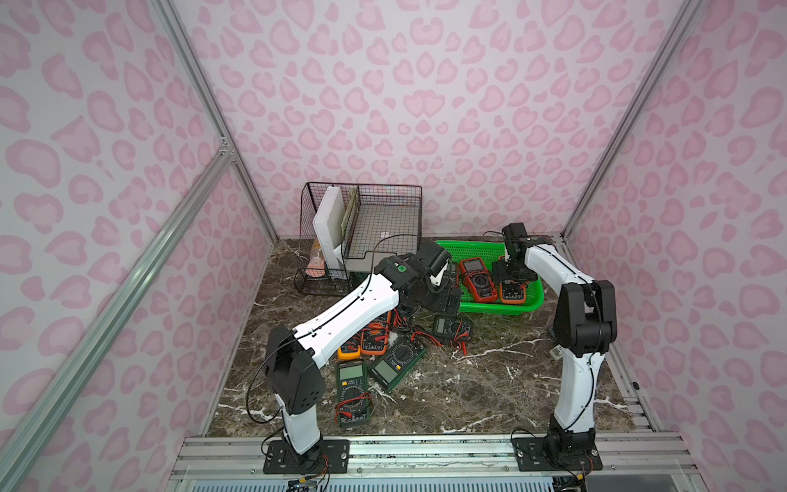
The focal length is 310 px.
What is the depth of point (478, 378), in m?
0.876
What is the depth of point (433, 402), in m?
0.834
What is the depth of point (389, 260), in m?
0.578
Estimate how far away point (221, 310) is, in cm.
93.7
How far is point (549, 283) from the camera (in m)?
0.667
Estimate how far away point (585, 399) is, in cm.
61.7
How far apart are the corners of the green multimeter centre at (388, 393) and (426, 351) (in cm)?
15.6
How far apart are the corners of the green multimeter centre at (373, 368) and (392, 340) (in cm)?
9.8
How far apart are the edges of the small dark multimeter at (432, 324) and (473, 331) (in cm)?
12.3
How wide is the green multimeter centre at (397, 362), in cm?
8.5
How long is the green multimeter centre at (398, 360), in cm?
15.0
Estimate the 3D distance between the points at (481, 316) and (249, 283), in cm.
82.9
